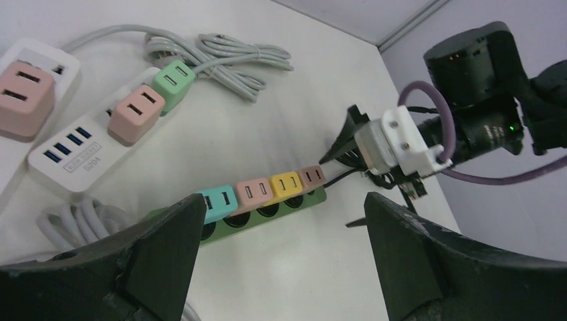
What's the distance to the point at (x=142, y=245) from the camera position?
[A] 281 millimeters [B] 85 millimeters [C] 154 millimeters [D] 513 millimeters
B
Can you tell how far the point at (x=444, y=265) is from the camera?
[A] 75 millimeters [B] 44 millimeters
A
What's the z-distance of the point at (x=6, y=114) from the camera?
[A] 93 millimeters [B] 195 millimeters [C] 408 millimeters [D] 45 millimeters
B
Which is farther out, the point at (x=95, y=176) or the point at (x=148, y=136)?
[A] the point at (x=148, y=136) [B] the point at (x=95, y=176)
A
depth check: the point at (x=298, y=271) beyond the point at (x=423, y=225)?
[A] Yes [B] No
A
